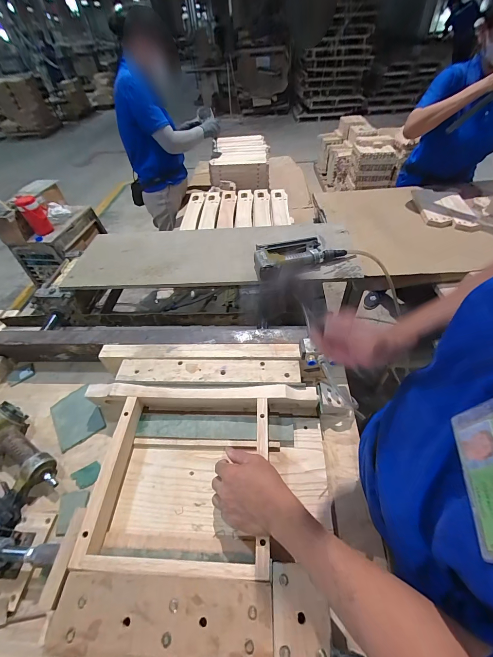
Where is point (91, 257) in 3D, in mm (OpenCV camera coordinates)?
(-469, -214, 833)

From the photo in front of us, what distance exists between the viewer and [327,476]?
511 mm

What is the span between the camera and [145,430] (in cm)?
56.3

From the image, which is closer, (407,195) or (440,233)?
(440,233)

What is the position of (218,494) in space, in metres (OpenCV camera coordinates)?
(-0.044, 0.262, 0.432)

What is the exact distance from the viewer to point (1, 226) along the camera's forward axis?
1.52m

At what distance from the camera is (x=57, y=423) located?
1.988 ft

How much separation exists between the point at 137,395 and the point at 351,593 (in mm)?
459

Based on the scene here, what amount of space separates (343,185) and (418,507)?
2.65m

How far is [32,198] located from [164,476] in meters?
1.76

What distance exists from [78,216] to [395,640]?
220.2cm

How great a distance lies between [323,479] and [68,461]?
501 mm

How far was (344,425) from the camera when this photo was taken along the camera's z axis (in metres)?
0.57

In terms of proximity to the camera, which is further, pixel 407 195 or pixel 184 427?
pixel 407 195

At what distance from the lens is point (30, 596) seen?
425 mm

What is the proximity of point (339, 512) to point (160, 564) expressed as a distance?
297 millimetres

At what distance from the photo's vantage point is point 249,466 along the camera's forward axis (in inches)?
17.02

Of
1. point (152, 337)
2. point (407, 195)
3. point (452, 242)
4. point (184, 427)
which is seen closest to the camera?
point (184, 427)

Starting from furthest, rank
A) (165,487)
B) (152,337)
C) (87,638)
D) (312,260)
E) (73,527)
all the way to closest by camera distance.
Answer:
(312,260) > (152,337) > (165,487) > (73,527) > (87,638)

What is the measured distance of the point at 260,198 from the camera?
3.997 ft

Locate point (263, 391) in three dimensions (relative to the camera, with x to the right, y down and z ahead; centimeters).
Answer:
(3.4, 12.8, 55.7)

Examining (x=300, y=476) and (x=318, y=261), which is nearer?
(x=300, y=476)

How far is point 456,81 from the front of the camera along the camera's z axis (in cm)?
101.8
